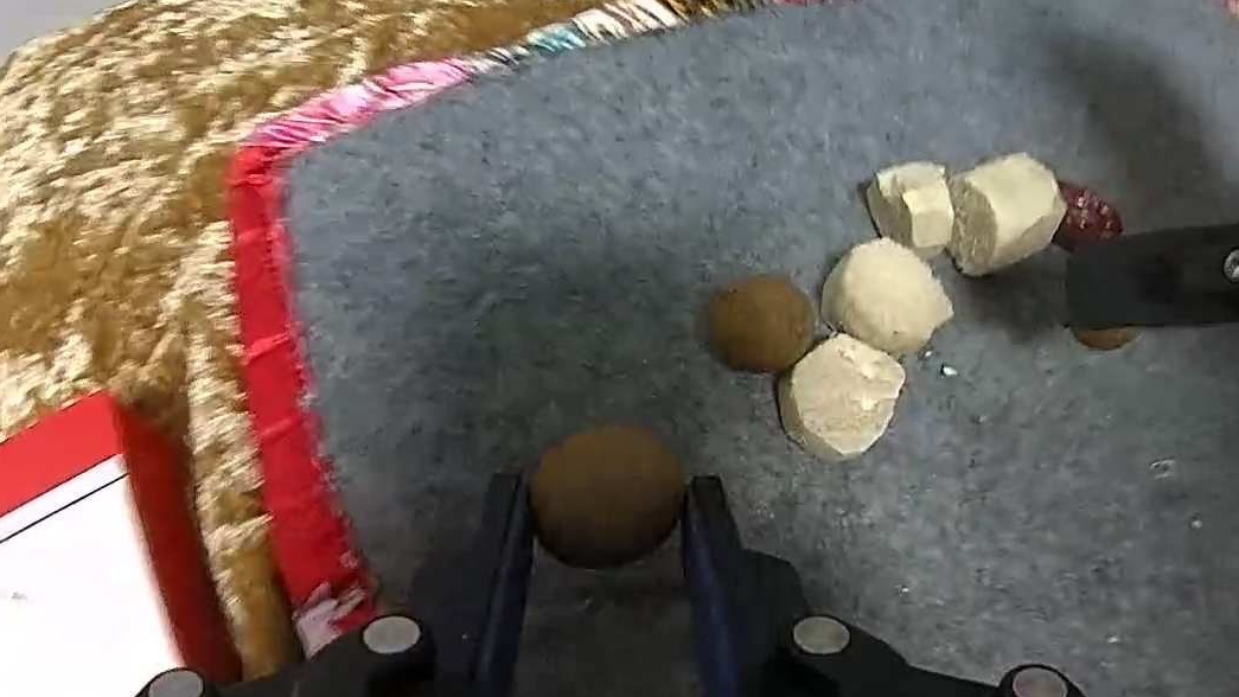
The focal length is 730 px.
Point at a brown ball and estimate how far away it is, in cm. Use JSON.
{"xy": [604, 492], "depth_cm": 11.9}
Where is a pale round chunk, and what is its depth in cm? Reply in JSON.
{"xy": [841, 391], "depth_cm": 14.4}
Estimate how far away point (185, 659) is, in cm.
10.3
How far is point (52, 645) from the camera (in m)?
0.123
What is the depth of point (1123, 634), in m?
0.120
